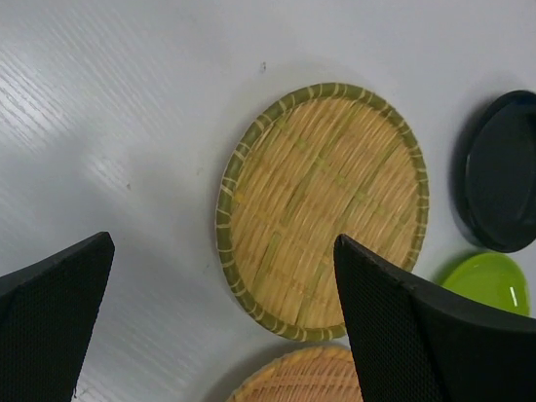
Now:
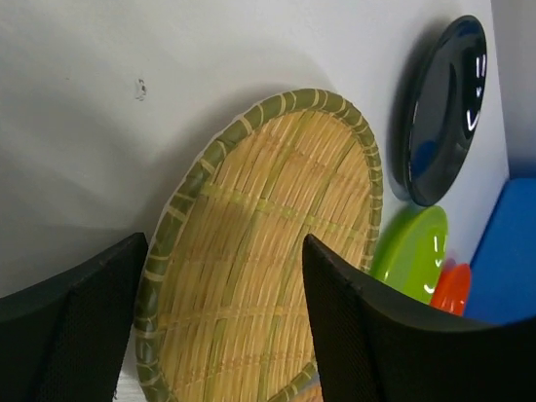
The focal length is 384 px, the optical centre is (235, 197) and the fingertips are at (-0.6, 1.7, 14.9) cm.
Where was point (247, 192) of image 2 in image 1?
[309, 144]
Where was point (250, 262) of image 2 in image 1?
[306, 204]
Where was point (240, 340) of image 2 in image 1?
[289, 262]
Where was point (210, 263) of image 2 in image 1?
[275, 181]
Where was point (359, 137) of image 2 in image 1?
[403, 139]
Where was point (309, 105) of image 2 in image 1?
[357, 97]
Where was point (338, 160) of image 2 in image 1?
[386, 153]
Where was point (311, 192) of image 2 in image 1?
[362, 171]
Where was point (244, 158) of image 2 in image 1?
[308, 117]
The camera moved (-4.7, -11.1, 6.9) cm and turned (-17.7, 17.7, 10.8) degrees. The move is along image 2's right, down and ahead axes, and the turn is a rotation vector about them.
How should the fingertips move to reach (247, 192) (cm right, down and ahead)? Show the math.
Same point in image 1: (309, 144)
Lens distortion: small
Corrected for the turn = (309, 144) rotated by (17.7, -17.7, -10.8) degrees = (166, 11)
Shift in y = 11 - 192 = -181 px
Pixels from centre = 11 - 197 = -186 px
Depth = (focal length * move down - pixels from centre * move ahead) / shift = (384 * (-11.1) - (-186) * 6.9) / (-181) = (-4262.4 - (-1283.4)) / (-181) = -2979 / (-181) = 16.5 cm
Right of the camera = (x - centre x) * depth / focal length = (247 - 235) * 16.5 / 384 = 0.5 cm
Down from the camera = (y - centre y) * depth / focal length = (192 - 197) * 16.5 / 384 = -0.2 cm
From the fingertips = (right, down, depth) - fingertips = (0.5, -0.2, 16.5) - (-0.6, 1.7, 14.9) = (1.1, -1.9, 1.6) cm
Between the fingers? no
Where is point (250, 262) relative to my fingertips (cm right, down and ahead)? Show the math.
Same point in image 1: (306, 204)
Lens distortion: small
Corrected for the turn = (306, 204) rotated by (17.7, -17.7, -10.8) degrees = (175, 80)
Shift in y = 80 - 262 = -182 px
Pixels from centre = 80 - 197 = -117 px
Depth = (focal length * move down - pixels from centre * move ahead) / shift = (384 * (-11.1) - (-117) * 6.9) / (-182) = (-4262.4 - (-807.3)) / (-182) = -3455.1 / (-182) = 19.0 cm
Right of the camera = (x - centre x) * depth / focal length = (250 - 235) * 19.0 / 384 = 0.7 cm
Down from the camera = (y - centre y) * depth / focal length = (262 - 197) * 19.0 / 384 = 3.2 cm
From the fingertips = (right, down, depth) - fingertips = (0.7, 3.2, 19.0) - (-0.6, 1.7, 14.9) = (1.3, 1.5, 4.1) cm
Between the fingers? no
